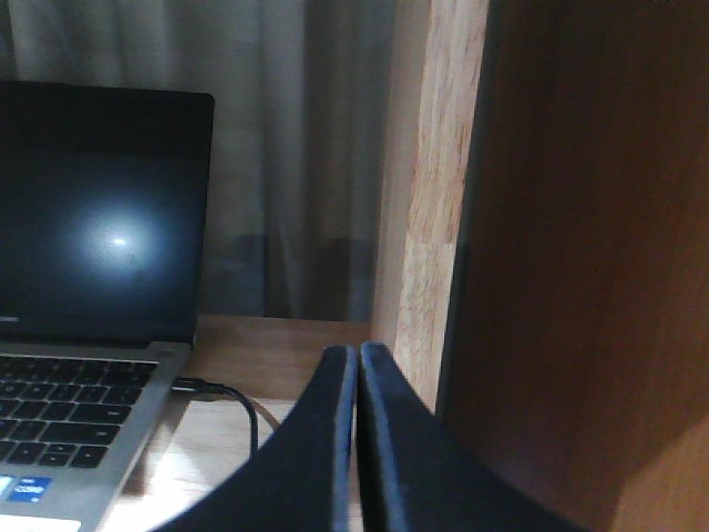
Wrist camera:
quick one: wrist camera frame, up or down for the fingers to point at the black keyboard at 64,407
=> Down.
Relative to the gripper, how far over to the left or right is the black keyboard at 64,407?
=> Left: 7.4 inches.
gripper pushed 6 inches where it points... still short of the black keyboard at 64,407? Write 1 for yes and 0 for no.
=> 1
